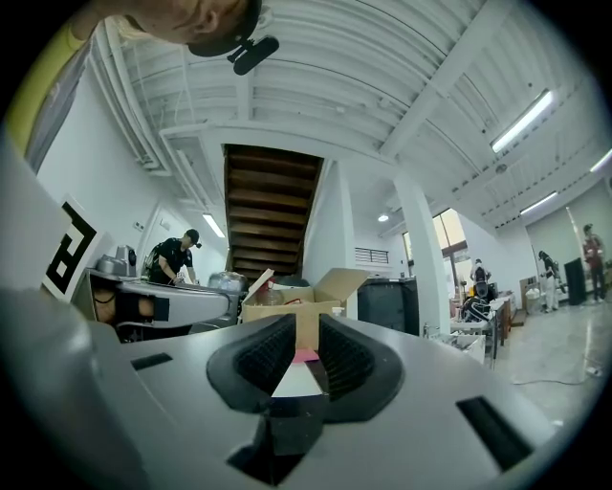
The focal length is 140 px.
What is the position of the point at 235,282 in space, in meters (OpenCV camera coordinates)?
(-0.676, 0.364, 1.260)

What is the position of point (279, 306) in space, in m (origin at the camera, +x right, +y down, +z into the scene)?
(-0.142, 0.322, 0.703)

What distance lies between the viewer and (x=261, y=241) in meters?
2.385

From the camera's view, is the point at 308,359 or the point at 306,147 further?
the point at 306,147

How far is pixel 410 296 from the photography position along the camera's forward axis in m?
1.338

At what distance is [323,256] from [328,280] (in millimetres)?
542

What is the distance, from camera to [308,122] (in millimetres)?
1324

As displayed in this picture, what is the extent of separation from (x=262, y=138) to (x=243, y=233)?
1.529 m

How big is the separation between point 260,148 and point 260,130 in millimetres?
450

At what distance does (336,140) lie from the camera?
4.378 feet

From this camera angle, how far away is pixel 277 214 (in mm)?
2116

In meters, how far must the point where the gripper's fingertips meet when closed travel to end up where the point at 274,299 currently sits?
0.993

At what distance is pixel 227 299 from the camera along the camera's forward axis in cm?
13.5

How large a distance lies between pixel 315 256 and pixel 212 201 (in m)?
2.114

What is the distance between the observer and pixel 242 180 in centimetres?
171.3

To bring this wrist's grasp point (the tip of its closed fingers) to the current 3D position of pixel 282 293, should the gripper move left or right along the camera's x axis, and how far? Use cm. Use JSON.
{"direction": "left", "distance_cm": 20.7}

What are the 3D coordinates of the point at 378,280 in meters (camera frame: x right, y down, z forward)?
(0.647, 0.334, 1.220)

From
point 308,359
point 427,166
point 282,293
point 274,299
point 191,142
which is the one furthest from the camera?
point 427,166

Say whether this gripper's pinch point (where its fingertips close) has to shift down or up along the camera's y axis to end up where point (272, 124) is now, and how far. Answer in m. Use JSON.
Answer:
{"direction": "up", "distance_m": 1.245}

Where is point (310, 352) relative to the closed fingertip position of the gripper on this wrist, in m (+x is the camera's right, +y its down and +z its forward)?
(0.022, 0.487, 0.514)

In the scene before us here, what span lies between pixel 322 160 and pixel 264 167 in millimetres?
757

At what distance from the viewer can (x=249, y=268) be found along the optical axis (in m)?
2.565

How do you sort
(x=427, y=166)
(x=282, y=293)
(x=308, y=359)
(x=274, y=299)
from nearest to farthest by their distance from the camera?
(x=308, y=359) < (x=274, y=299) < (x=282, y=293) < (x=427, y=166)

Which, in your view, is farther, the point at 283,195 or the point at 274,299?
the point at 283,195

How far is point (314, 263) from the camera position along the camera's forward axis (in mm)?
2061

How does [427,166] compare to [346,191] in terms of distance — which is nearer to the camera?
[346,191]

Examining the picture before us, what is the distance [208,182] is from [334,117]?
211.0 centimetres
